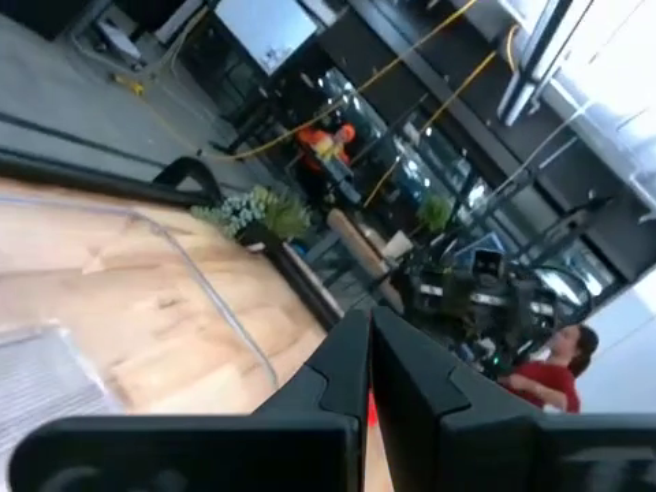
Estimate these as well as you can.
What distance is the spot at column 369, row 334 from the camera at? 0.090m
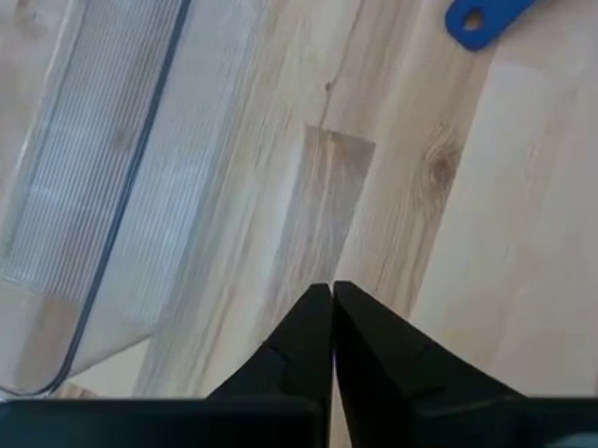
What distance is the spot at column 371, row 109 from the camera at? 0.261m
